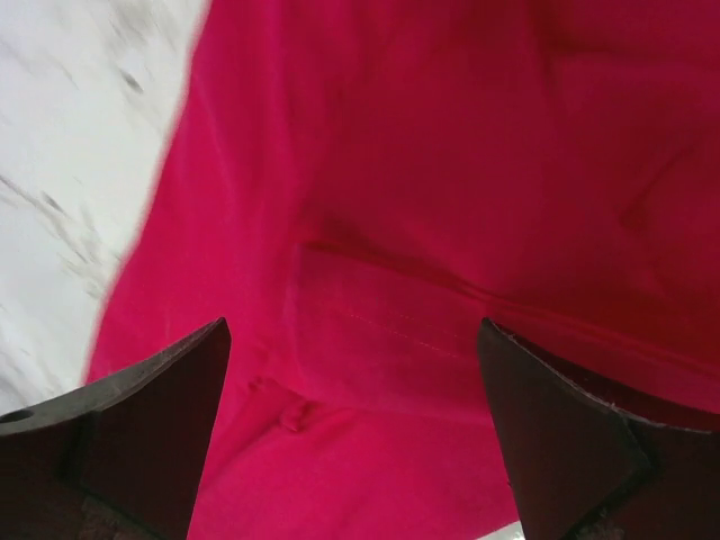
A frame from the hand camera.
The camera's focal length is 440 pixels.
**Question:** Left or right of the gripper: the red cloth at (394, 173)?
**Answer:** right

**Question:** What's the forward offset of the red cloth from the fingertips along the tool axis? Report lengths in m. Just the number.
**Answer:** 0.045

